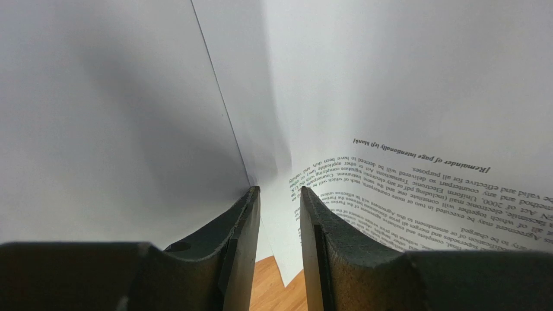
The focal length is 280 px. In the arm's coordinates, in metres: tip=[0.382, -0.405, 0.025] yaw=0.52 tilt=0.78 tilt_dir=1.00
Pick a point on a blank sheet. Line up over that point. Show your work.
Blank sheet: at (116, 116)
Where the gripper would land: (267, 185)
Error right in the picture ≈ -0.063 m
Error up in the picture ≈ 0.058 m
Picture right, in the arm's axes = (cos(yaw), sin(yaw)) = (cos(0.52), sin(0.52)) = (0.868, 0.497)
Picture up, in the arm's axes = (-sin(yaw), cos(yaw)) = (-0.497, 0.868)
Move = error right × picture right + error up × picture up = -0.063 × (0.868, 0.497) + 0.058 × (-0.497, 0.868) = (-0.084, 0.019) m
Target = tip + move = (0.382, -0.405) + (-0.084, 0.019) = (0.298, -0.386) m
Distance to move = √((-0.084)² + 0.019²) = 0.086 m
Lined up to begin with (within 0.02 m)? 0.086 ≥ 0.02, so no
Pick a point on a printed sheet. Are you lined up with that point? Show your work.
Printed sheet: at (415, 175)
Where the gripper would land: (267, 185)
Error right in the picture ≈ 0.051 m
Error up in the picture ≈ 0.013 m
Picture right, in the arm's axes = (cos(yaw), sin(yaw)) = (cos(0.52), sin(0.52)) = (0.868, 0.497)
Picture up, in the arm's axes = (-sin(yaw), cos(yaw)) = (-0.497, 0.868)
Move = error right × picture right + error up × picture up = 0.051 × (0.868, 0.497) + 0.013 × (-0.497, 0.868) = (0.038, 0.037) m
Target = tip + move = (0.382, -0.405) + (0.038, 0.037) = (0.420, -0.368) m
Distance to move = √(0.038² + 0.037²) = 0.053 m
Lined up (within 0.02 m)? 0.053 ≥ 0.02, so no
